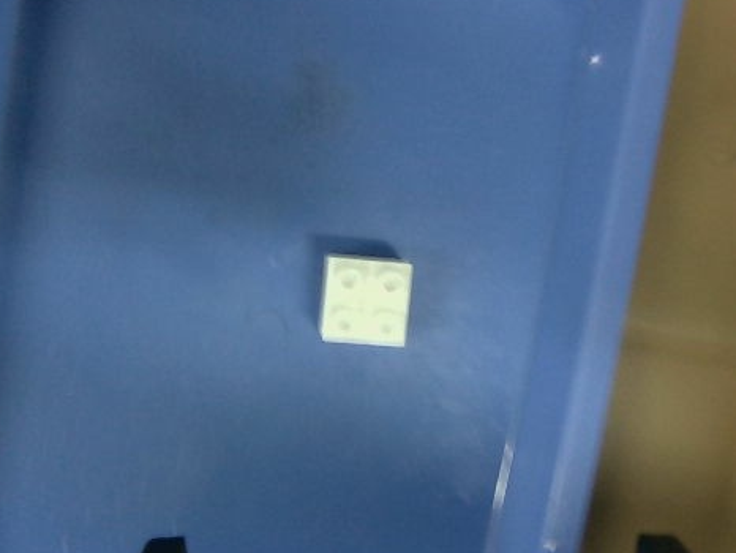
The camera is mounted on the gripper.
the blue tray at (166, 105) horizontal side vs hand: Left.
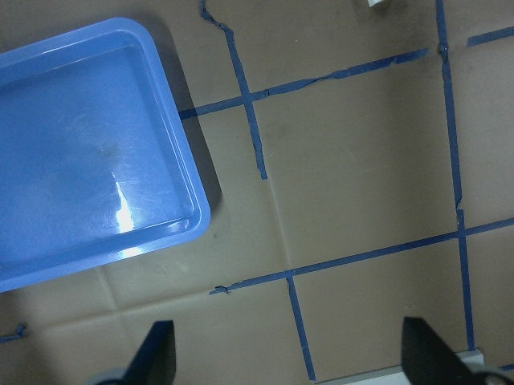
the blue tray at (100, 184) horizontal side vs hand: Left.
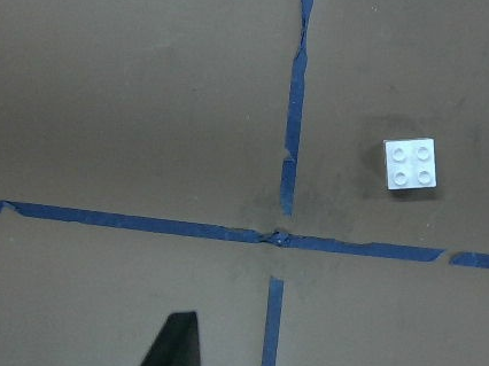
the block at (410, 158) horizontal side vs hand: Right.
